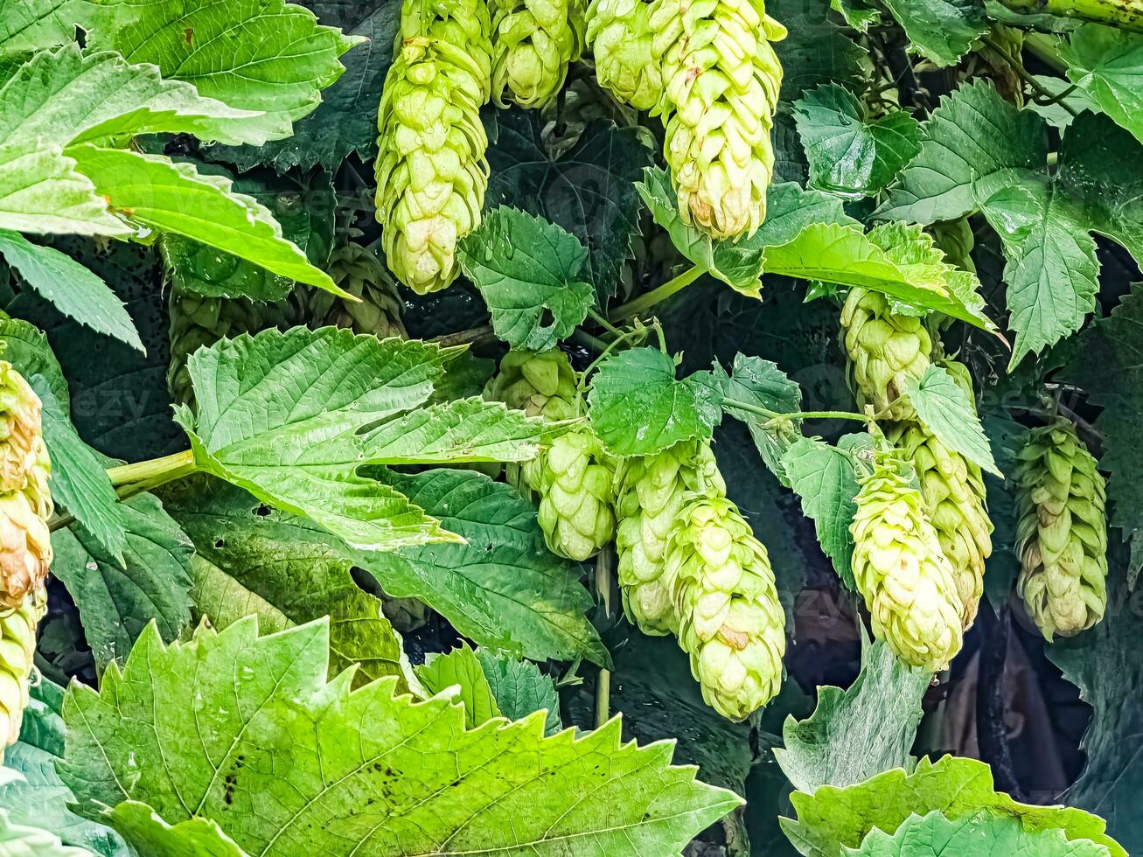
> Can you tell how far the spot at pixel 815,375 is from the camera? I need it in centimetres. Format: JSON
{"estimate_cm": 55.5}
> Can you tell how far the hop cone located at 904,569 is from the camera? I need it in centimetres. Format: JSON
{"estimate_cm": 44.5}
> Can you tell how far the green stem located at 797,414 is from the camera? I need it in centimetres. Format: JSON
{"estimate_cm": 48.3}
> Can you tell how far the spot at pixel 132,23 is from the camera? I need it in centimetres. Format: JSON
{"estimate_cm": 41.6}
> Can you tell how far the spot at pixel 464,370 is from the camera? I need it in centimetres. Format: JSON
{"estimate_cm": 50.9}
> Can you tell how far the spot at pixel 731,98 is from the camera? I need it in centimetres. Format: JSON
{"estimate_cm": 43.1}
> distance from the hop cone located at 904,569 to the green stem located at 797,414? I need it in centimetres. Format: JSON
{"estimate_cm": 5.8}
